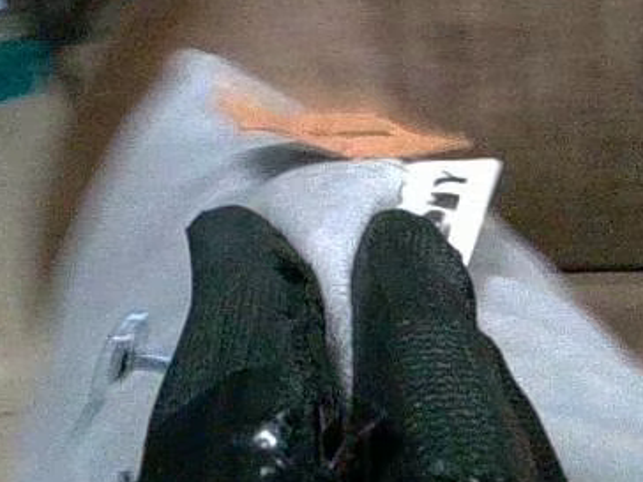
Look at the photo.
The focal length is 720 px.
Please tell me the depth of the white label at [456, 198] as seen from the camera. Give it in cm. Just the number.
10.8
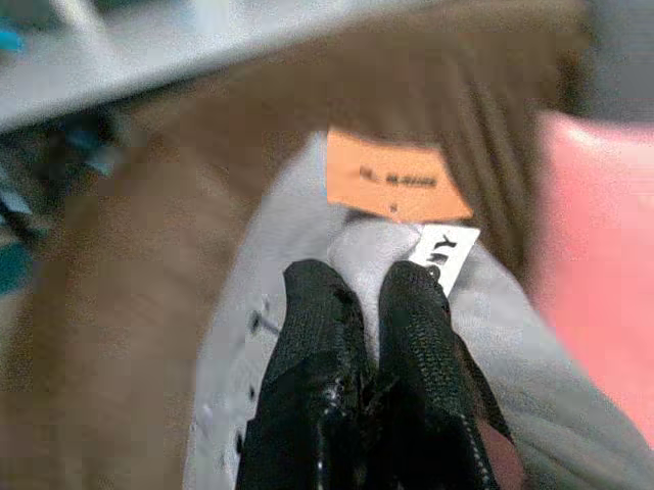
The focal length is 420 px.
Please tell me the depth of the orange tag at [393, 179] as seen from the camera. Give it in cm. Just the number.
13.8
